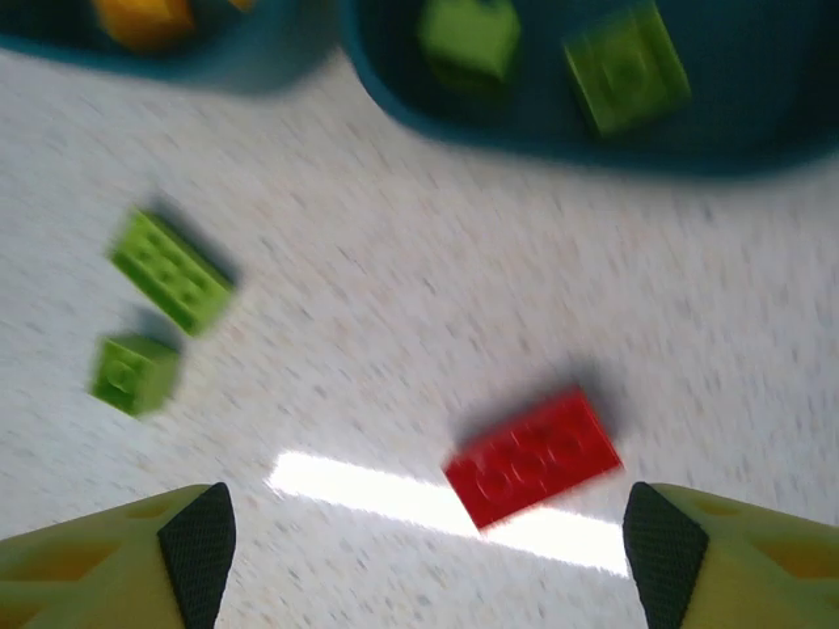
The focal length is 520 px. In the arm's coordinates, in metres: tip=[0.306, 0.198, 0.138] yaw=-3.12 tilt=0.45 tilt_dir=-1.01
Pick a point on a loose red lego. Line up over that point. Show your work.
Loose red lego: pixel (532, 456)
Going straight down, the gripper lands at: (501, 375)
Error right in the image ≈ 0.014 m
Error up in the image ≈ -0.028 m
Image right, in the arm's axes = (cos(yaw), sin(yaw)) = (cos(-3.12), sin(-3.12)) = (-1.000, -0.022)
Image up, in the arm's axes = (-sin(yaw), cos(yaw)) = (0.022, -1.000)
Move = error right × image right + error up × image up = 0.014 × (-1.000, -0.022) + (-0.028) × (0.022, -1.000) = (-0.015, 0.028) m
Goal = tip + move = (0.306, 0.198) + (-0.015, 0.028) = (0.291, 0.226) m
Length of the move = √((-0.015)² + 0.028²) = 0.032 m
Lined up to begin with (within 0.02 m)? 0.032 ≥ 0.02, so no
